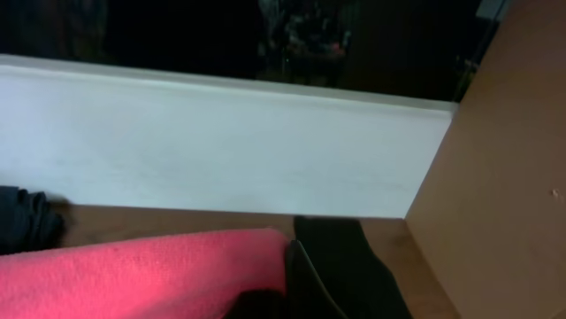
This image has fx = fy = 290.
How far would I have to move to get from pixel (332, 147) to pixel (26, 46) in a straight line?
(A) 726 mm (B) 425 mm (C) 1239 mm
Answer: A
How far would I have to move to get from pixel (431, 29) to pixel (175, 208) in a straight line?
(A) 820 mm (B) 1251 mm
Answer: A
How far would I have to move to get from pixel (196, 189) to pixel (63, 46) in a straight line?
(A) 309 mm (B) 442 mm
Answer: B
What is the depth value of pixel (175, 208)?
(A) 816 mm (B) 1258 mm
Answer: A
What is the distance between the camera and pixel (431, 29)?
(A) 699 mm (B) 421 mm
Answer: A
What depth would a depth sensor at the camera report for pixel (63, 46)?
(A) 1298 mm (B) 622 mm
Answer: B
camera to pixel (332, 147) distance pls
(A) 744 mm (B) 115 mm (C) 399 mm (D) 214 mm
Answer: A
